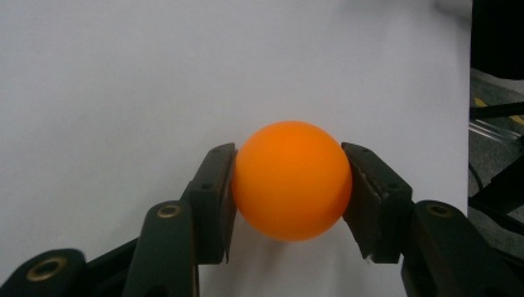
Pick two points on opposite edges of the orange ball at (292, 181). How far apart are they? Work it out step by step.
True size ≈ 3.4 cm
Edge pixels: (232, 181), (351, 181)
Apparent size = 351 - 232 = 119 px
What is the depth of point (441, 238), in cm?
5.5
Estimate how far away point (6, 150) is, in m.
0.120
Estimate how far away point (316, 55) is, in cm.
18.9
